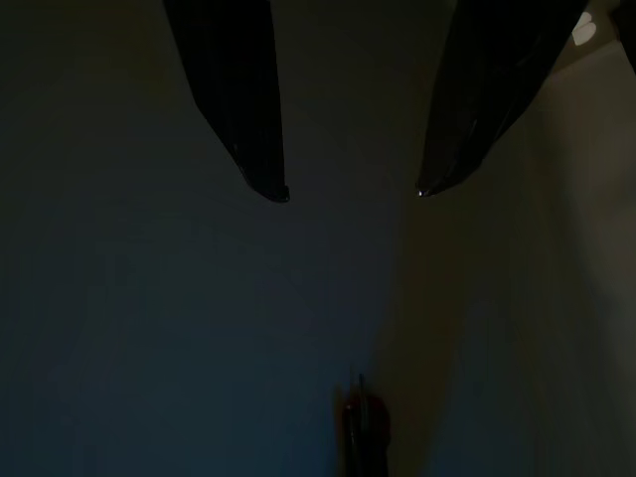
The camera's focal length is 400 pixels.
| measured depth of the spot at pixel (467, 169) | 3.5 in |
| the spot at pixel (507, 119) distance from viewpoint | 3.0 in |
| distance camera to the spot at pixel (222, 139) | 3.3 in |
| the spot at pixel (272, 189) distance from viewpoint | 4.0 in |
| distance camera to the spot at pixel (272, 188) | 4.0 in |
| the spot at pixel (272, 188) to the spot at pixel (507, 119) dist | 2.1 in |
